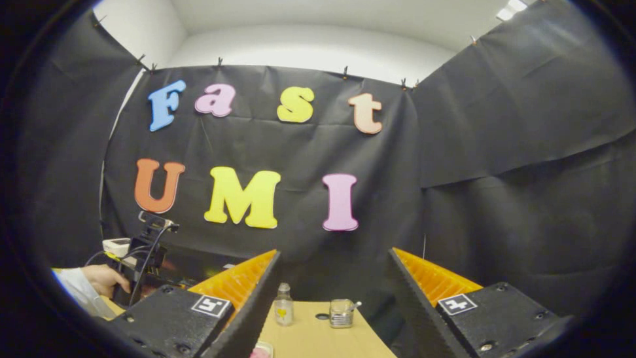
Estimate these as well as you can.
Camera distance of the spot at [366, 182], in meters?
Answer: 0.983 meters
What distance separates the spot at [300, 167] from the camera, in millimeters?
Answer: 981 millimeters
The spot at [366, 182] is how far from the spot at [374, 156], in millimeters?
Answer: 162 millimeters
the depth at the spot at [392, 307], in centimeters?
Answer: 84.8 centimeters
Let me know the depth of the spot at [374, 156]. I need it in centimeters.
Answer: 101.0 centimeters
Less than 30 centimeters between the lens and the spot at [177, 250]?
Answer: no
